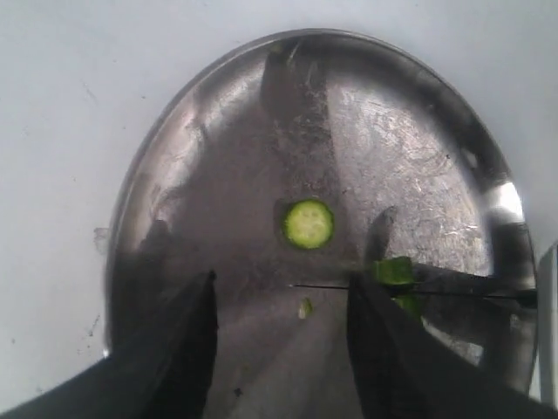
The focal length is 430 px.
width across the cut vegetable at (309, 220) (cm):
2.3
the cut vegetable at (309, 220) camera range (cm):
19.5
